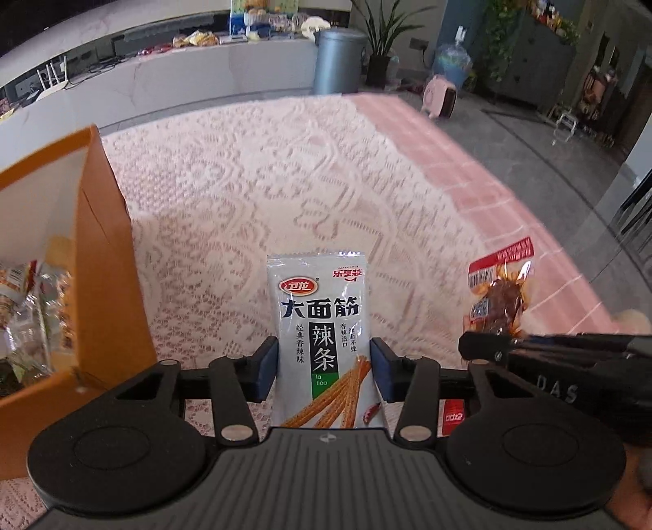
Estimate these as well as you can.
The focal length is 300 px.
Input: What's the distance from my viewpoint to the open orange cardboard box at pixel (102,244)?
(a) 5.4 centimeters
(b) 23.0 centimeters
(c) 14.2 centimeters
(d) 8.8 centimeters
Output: (c) 14.2 centimeters
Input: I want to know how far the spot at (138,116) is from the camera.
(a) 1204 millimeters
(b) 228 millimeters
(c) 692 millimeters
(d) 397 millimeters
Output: (a) 1204 millimeters
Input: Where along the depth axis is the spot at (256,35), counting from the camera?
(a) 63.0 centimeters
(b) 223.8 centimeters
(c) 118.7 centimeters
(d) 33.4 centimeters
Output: (c) 118.7 centimeters
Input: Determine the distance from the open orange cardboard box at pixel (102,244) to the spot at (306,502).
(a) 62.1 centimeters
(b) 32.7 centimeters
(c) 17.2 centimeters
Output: (c) 17.2 centimeters
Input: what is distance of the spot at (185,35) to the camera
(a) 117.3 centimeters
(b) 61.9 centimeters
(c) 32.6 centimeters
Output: (a) 117.3 centimeters
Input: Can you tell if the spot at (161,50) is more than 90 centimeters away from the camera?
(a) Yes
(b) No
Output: (a) Yes
